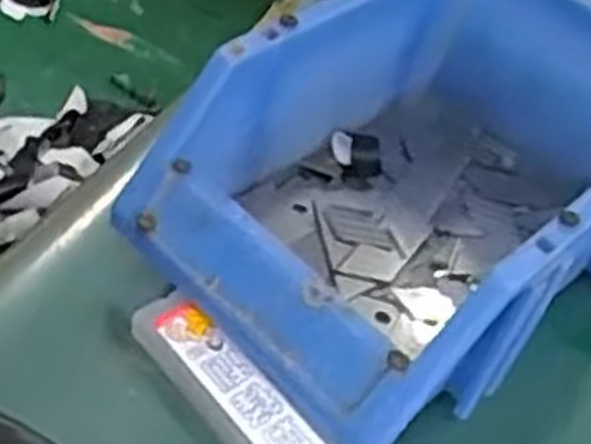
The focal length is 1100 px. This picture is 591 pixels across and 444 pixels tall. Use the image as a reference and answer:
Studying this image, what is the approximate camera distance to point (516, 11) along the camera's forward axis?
1.408 feet

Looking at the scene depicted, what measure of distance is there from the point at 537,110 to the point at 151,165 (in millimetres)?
167

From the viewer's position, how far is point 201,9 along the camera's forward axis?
1.631 m

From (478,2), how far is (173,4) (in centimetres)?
125.4

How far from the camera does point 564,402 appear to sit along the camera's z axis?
37.7cm

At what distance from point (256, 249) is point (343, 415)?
0.057 metres

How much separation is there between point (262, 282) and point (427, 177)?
0.126 meters

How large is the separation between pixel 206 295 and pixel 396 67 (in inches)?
5.70

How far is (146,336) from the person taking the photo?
13.93 inches

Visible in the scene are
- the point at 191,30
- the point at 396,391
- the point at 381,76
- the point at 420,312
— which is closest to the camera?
the point at 396,391

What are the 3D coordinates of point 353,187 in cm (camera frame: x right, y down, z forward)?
(2.2, -1.3, 42.2)

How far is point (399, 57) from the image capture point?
1.430 feet

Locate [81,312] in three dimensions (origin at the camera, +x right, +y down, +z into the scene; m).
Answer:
(-0.073, 0.031, 0.373)

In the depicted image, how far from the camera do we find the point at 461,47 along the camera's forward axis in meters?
0.443

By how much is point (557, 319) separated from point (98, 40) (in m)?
1.254

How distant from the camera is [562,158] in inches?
17.33

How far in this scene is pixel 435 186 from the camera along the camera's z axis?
0.437 m

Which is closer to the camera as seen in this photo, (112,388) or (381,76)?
(112,388)

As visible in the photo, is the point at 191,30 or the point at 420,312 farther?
the point at 191,30

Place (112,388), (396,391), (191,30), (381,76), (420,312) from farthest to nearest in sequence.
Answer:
(191,30) > (381,76) > (420,312) > (112,388) > (396,391)

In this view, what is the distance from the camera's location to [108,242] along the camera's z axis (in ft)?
1.241

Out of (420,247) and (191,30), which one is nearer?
(420,247)

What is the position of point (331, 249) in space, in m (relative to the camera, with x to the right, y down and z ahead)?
(0.013, 0.010, 0.396)
